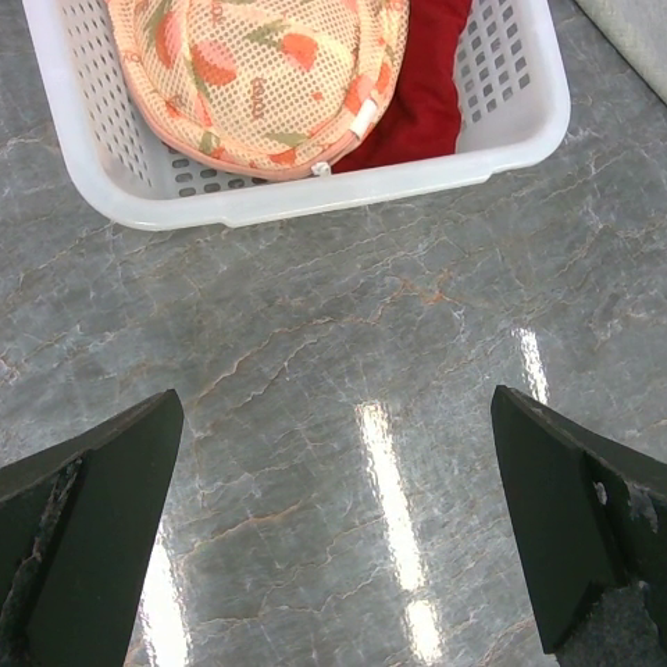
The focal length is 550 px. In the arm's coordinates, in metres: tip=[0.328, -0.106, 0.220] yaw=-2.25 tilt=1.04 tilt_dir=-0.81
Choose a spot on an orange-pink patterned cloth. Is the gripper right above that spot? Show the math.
Orange-pink patterned cloth: pixel (264, 89)
Going straight down, the gripper lands at: (266, 411)
Gap right in the image ~ -0.010 m
Gap up in the image ~ 0.183 m
Image right, in the arm's axes = (cos(yaw), sin(yaw)) = (cos(-2.25), sin(-2.25)) = (-0.628, -0.778)
Image up, in the arm's axes = (-sin(yaw), cos(yaw)) = (0.778, -0.628)
Move = gap right * image right + gap up * image up = -0.010 * (-0.628, -0.778) + 0.183 * (0.778, -0.628) = (0.149, -0.107) m
Goal = tip + move = (0.328, -0.106) + (0.149, -0.107) = (0.477, -0.213) m
Length of the move = sqrt(0.149**2 + (-0.107)**2) = 0.183 m
Lined up (within 0.02 m)? 0.183 >= 0.02, so no
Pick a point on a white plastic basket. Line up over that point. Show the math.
White plastic basket: pixel (510, 47)
Going straight down, the gripper lands at: (266, 411)
Gap right in the image ~ 0.132 m
Gap up in the image ~ 0.212 m
Image right, in the arm's axes = (cos(yaw), sin(yaw)) = (cos(-2.25), sin(-2.25)) = (-0.628, -0.778)
Image up, in the arm's axes = (-sin(yaw), cos(yaw)) = (0.778, -0.628)
Move = gap right * image right + gap up * image up = 0.132 * (-0.628, -0.778) + 0.212 * (0.778, -0.628) = (0.082, -0.236) m
Goal = tip + move = (0.328, -0.106) + (0.082, -0.236) = (0.410, -0.342) m
Length of the move = sqrt(0.082**2 + (-0.236)**2) = 0.250 m
Lined up before moving (within 0.02 m)? 0.250 >= 0.02, so no
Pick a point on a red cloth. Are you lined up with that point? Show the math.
Red cloth: pixel (418, 128)
Going straight down, the gripper lands at: (266, 411)
Gap right in the image ~ 0.087 m
Gap up in the image ~ 0.176 m
Image right, in the arm's axes = (cos(yaw), sin(yaw)) = (cos(-2.25), sin(-2.25)) = (-0.628, -0.778)
Image up, in the arm's axes = (-sin(yaw), cos(yaw)) = (0.778, -0.628)
Move = gap right * image right + gap up * image up = 0.087 * (-0.628, -0.778) + 0.176 * (0.778, -0.628) = (0.082, -0.178) m
Goal = tip + move = (0.328, -0.106) + (0.082, -0.178) = (0.410, -0.284) m
Length of the move = sqrt(0.082**2 + (-0.178)**2) = 0.196 m
Lined up (within 0.02 m)? 0.196 >= 0.02, so no
